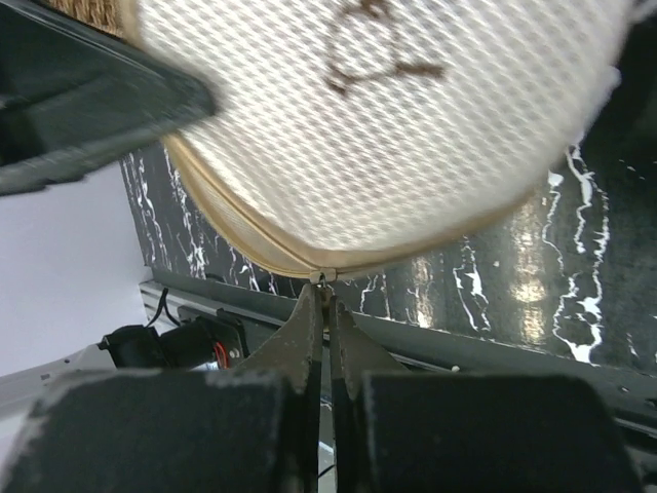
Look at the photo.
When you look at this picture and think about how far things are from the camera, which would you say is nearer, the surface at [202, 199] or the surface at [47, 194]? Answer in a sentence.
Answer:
Of the surface at [47, 194] and the surface at [202, 199], the one nearer the lens is the surface at [202, 199].
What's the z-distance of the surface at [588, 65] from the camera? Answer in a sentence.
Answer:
The distance between the lens and the surface at [588, 65] is 11.8 centimetres.
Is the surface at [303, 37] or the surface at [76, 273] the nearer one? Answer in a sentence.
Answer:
Measured from the camera, the closer of the surface at [303, 37] and the surface at [76, 273] is the surface at [303, 37].
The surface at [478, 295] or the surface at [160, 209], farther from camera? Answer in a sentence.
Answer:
From the camera's viewpoint, the farther of the surface at [478, 295] and the surface at [160, 209] is the surface at [160, 209].
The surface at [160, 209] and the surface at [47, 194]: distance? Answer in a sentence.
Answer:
The distance separating the surface at [160, 209] and the surface at [47, 194] is roughly 23.2 centimetres.
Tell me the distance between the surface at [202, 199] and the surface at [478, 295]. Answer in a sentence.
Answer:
The distance from the surface at [202, 199] to the surface at [478, 295] is 18.6 centimetres.
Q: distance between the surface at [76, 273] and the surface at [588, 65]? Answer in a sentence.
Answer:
The distance separating the surface at [76, 273] and the surface at [588, 65] is roughly 82.1 centimetres.
